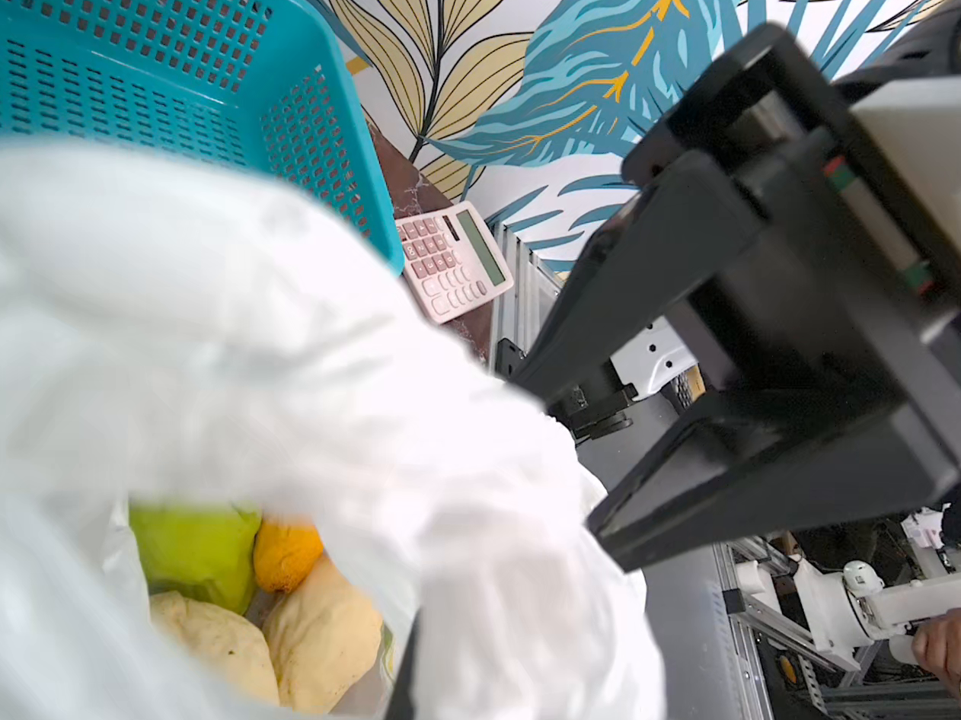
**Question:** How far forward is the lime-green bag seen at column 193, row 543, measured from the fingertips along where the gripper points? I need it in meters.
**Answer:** 0.126 meters

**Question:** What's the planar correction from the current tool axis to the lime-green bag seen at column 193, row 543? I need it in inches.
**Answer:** left: 5.0 inches, down: 4.7 inches

